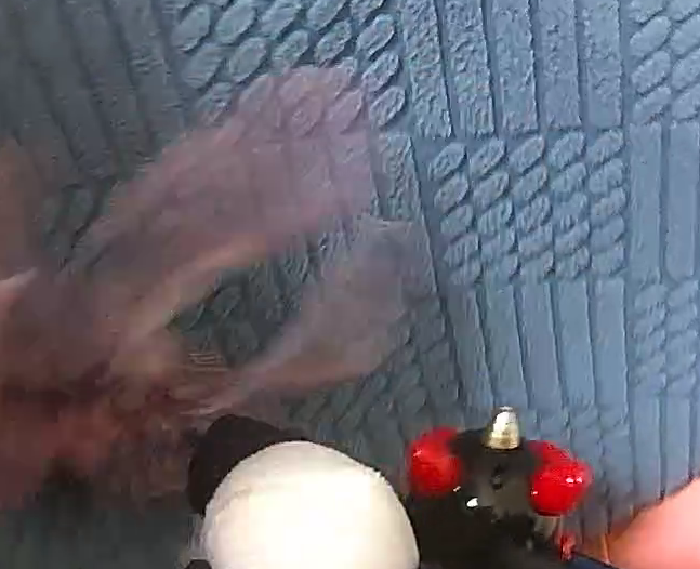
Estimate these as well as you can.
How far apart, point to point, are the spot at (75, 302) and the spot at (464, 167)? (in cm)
Best guess: 10.3 cm.
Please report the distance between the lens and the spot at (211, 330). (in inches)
Depth: 8.7 in.
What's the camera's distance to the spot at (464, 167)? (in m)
Close to 0.195 m.
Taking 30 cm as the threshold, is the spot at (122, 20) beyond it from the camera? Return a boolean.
False
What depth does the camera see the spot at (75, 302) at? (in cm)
20.2 cm, roughly.
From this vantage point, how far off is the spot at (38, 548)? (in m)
The camera is 0.221 m from the spot at (38, 548).
